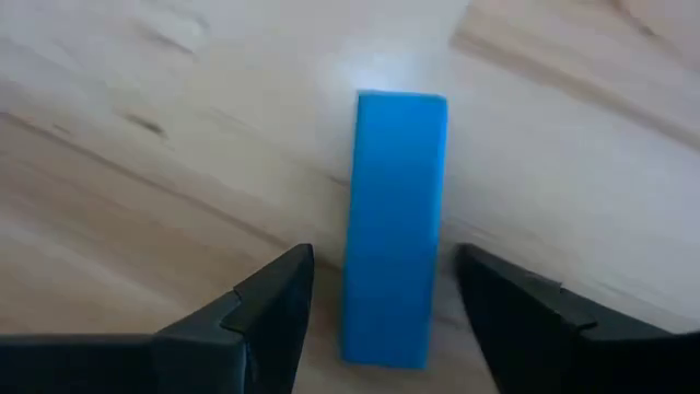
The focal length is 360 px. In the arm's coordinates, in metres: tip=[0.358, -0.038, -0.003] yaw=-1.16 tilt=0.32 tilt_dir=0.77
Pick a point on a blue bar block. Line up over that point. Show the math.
Blue bar block: pixel (394, 220)
Spot straight below the gripper: (388, 259)
Gap right in the image ≈ 0.001 m
Gap up in the image ≈ 0.013 m
Image right, in the arm's axes = (cos(yaw), sin(yaw)) = (cos(-1.16), sin(-1.16)) = (0.399, -0.917)
Image up, in the arm's axes = (-sin(yaw), cos(yaw)) = (0.917, 0.399)
Move = gap right * image right + gap up * image up = 0.001 * (0.399, -0.917) + 0.013 * (0.917, 0.399) = (0.012, 0.004) m
Goal = tip + move = (0.358, -0.038) + (0.012, 0.004) = (0.370, -0.034) m
Distance to move = sqrt(0.012^2 + 0.004^2) = 0.013 m
Lined up before the move (within 0.02 m)? 0.013 < 0.02, so yes
